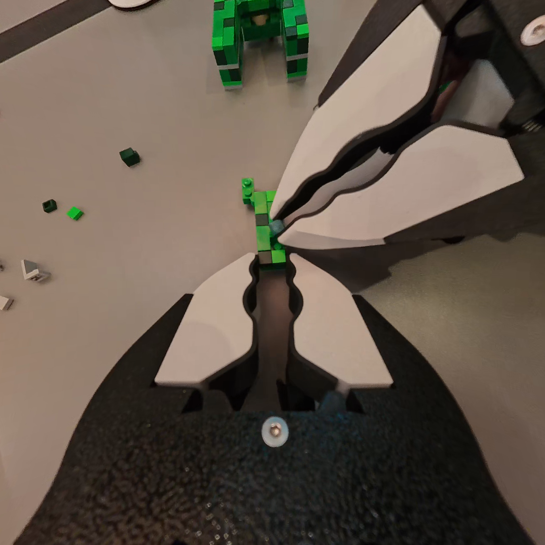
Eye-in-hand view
The actual distance between the large green blocky build located at [259, 35] and the bright green tile located at [75, 213] is close to 21.0 cm.
The Euclidean distance from point [243, 422] to point [518, 298] measures 16.8 cm.
From the lens, point [518, 298] is about 13.0 cm away.
The camera's distance to the flat green Lego strip located at [263, 239] comes out to 13.4 cm.
For point [447, 392] versus the bright green tile located at [75, 213], closer to the camera is point [447, 392].
The picture puts point [243, 422] at a depth of 5.1 cm.
